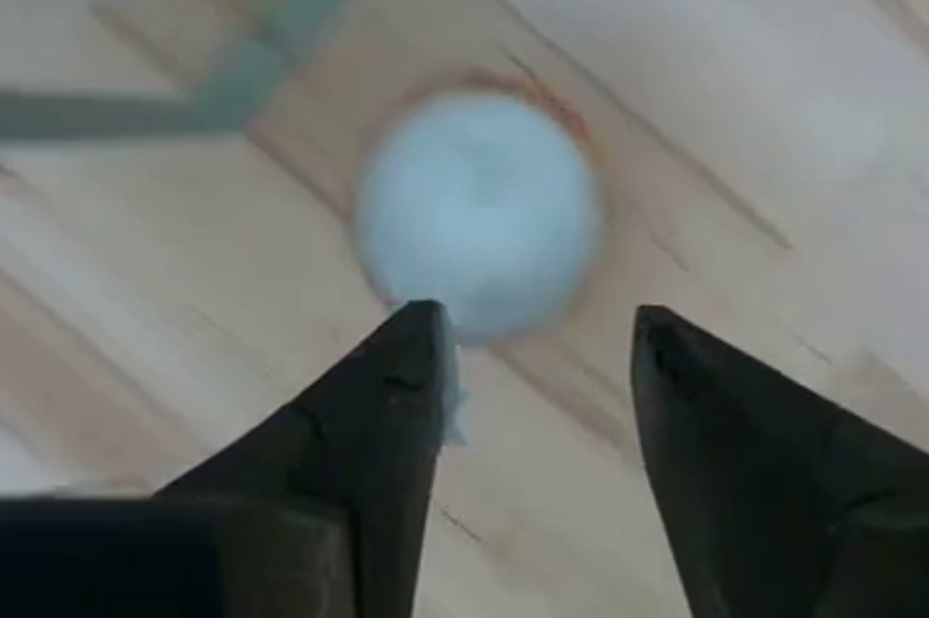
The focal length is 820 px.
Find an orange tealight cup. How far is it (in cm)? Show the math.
Position in the image: (479, 213)
Edges: (352, 228), (599, 184)
Size in the image = sqrt((599 - 352)^2 + (228 - 184)^2) = 251 px
Actual size: about 5.7 cm
Distance from the camera = focal length * actual size / size in the image = 820 * 5.7 / 251 = 18.6 cm
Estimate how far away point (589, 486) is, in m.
0.22
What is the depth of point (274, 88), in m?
0.22
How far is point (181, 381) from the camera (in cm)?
23.2
